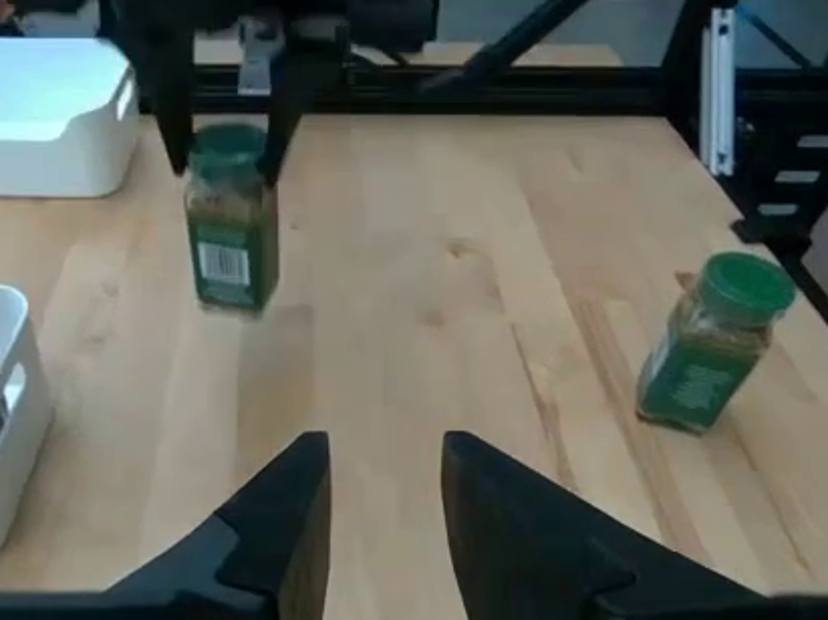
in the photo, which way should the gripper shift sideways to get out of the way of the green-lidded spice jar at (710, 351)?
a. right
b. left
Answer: b. left
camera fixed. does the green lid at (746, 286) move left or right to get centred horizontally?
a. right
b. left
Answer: b. left
